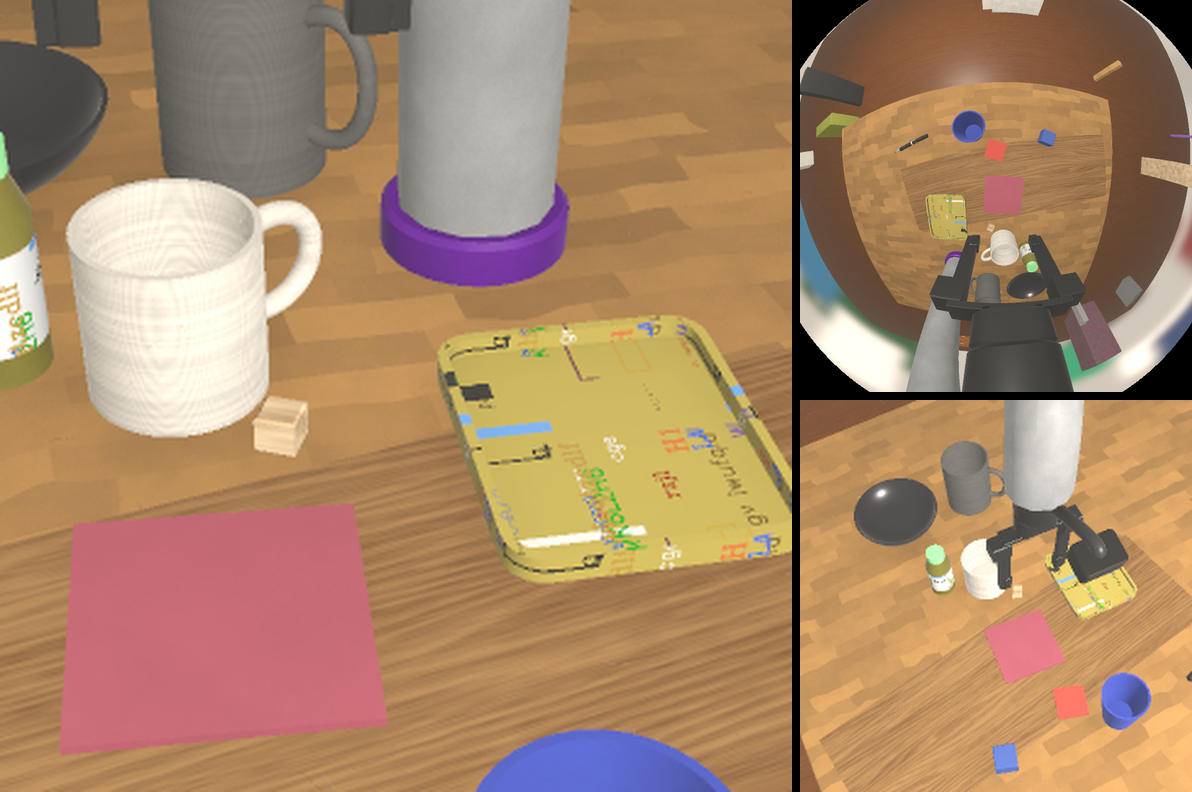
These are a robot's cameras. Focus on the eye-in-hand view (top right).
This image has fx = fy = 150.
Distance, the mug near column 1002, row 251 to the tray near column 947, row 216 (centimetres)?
19.9cm
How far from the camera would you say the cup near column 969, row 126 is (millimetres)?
339mm
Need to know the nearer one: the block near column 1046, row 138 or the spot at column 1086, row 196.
the block near column 1046, row 138
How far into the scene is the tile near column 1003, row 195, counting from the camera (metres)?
0.388m
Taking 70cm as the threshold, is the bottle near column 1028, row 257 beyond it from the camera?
no
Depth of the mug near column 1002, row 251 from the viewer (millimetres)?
429mm
